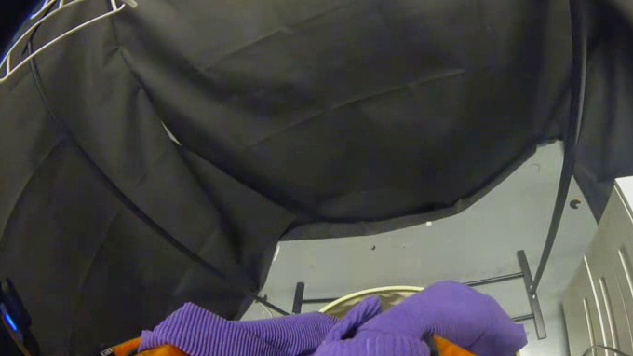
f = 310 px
Question: Depth of the point at column 505, row 20 from the viewer in cm?
Answer: 69.9 cm

Question: Taking the point at column 274, row 346 as the reference, how far behind it is the point at column 537, row 53 in depth in cm?
Answer: 62.1 cm

Question: The point at column 598, row 238: more than 23 cm from the lens or not? Answer yes or no.
Answer: yes

